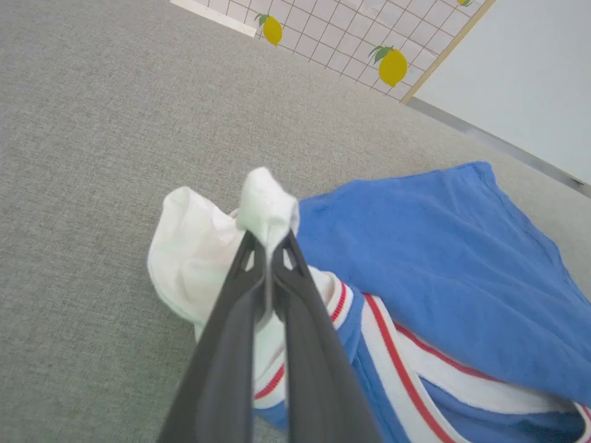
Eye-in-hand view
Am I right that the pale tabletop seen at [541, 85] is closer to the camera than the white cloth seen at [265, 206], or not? No.
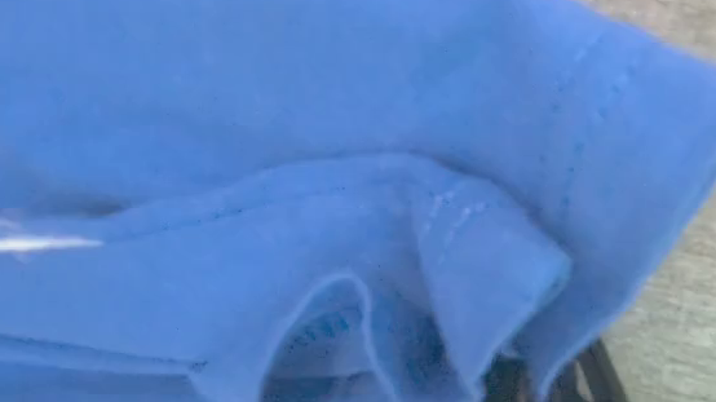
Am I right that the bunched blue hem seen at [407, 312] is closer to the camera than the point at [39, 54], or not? Yes.
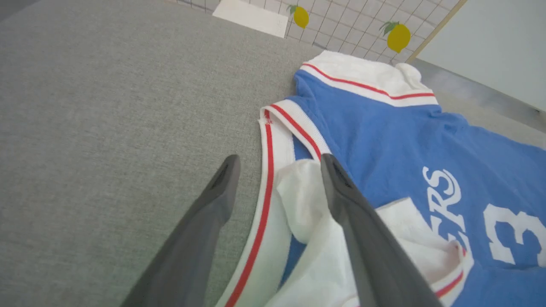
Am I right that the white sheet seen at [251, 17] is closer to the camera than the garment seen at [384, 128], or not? No.
